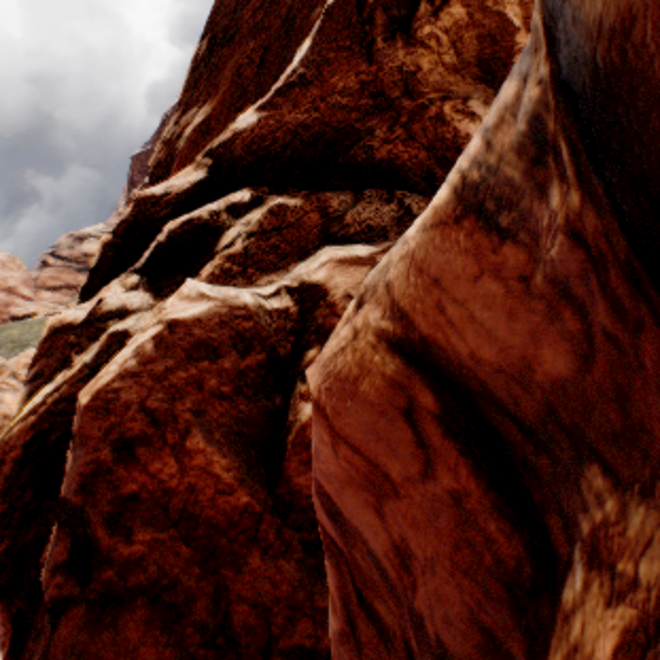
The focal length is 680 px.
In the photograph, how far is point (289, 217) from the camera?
1296 cm

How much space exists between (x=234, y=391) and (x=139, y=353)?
1553 millimetres

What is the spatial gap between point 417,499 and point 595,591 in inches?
74.1

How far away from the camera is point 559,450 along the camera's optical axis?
491cm

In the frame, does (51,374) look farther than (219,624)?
Yes

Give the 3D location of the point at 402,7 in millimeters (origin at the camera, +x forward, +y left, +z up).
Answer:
(13630, -1517, 6824)

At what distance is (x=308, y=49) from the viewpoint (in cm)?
1421

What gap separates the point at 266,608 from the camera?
10.1m

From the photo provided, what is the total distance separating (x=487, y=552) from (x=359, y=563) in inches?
63.0

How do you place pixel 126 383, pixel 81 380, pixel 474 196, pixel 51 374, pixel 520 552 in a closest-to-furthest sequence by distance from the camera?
1. pixel 520 552
2. pixel 474 196
3. pixel 126 383
4. pixel 81 380
5. pixel 51 374

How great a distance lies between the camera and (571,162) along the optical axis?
4574mm

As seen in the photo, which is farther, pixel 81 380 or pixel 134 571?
pixel 81 380

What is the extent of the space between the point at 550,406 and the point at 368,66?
10.7m

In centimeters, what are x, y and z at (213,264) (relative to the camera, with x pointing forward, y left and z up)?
(1285, 226, 131)

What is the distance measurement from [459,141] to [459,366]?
9313 millimetres

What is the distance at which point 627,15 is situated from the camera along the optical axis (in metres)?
3.60

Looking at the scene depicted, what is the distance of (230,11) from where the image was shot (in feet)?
70.1

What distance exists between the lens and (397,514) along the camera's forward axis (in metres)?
6.32

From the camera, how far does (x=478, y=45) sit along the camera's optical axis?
565 inches

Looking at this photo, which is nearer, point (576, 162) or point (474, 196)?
point (576, 162)

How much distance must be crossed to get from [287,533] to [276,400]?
1.91 metres

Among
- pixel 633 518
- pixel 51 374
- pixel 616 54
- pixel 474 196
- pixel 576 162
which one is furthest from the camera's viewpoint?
pixel 51 374

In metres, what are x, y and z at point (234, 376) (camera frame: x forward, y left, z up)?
(10.50, 1.49, -0.65)
